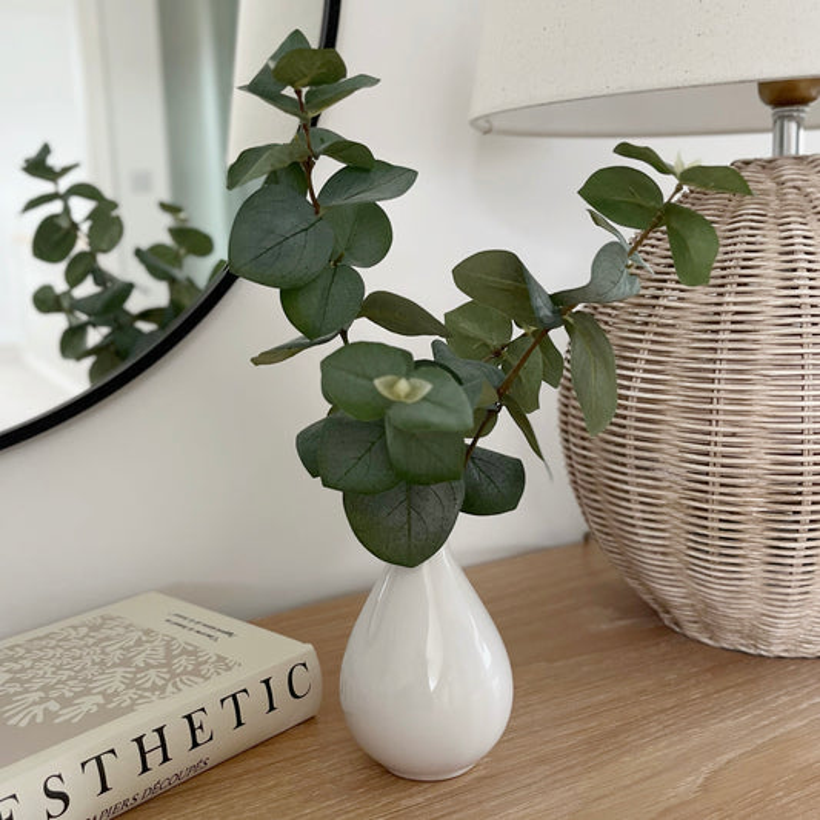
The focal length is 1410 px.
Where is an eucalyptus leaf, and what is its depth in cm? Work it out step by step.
Pixel: (405, 520)
Endpoints: (351, 528), (459, 510)
Span in the image = sqrt((459 - 351)**2 + (528 - 510)**2) = 109 px
Physical span ~ 5.4 cm
Distance = focal length * physical span / span in the image = 1410 * 5.4 / 109 = 69.9 cm
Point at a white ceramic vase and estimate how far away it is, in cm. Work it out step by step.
Pixel: (426, 673)
Endpoints: (423, 565), (430, 777)
Span in the image = sqrt((430 - 423)**2 + (777 - 565)**2) = 212 px
Physical span ~ 11.2 cm
Distance = focal length * physical span / span in the image = 1410 * 11.2 / 212 = 74.5 cm
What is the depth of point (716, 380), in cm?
82.0
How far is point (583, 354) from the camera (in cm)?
71.9
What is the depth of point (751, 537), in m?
0.84
